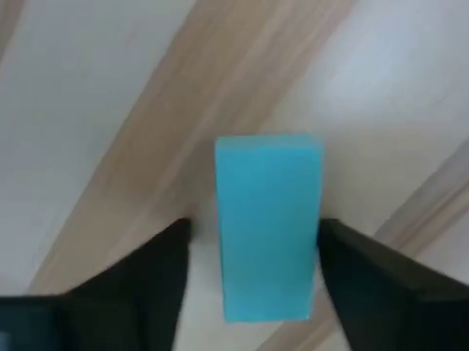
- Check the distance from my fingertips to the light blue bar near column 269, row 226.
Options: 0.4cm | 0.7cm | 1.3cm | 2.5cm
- 2.5cm
